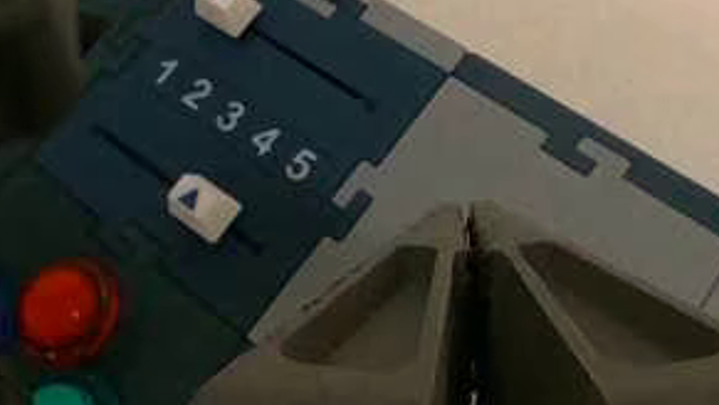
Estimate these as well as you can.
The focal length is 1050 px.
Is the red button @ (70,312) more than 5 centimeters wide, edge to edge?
no

